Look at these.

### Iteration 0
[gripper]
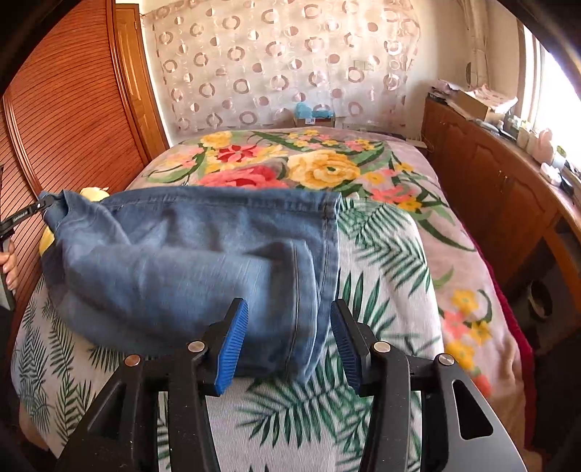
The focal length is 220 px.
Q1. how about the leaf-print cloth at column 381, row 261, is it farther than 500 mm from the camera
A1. no


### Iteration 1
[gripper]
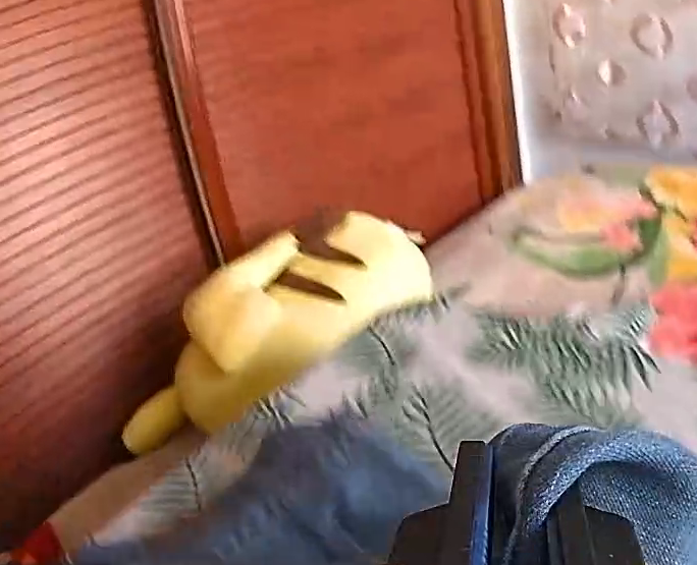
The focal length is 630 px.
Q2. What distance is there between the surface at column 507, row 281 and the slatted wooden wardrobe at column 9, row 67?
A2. approx. 805 mm

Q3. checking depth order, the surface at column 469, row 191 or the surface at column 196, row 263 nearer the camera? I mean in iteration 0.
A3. the surface at column 196, row 263

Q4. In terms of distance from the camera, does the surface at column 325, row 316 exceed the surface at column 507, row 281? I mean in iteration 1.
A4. no

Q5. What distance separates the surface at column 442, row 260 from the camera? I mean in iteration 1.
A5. approx. 1122 mm

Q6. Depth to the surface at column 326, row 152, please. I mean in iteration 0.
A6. approx. 929 mm

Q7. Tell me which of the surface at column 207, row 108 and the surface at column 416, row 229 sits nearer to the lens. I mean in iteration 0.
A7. the surface at column 416, row 229

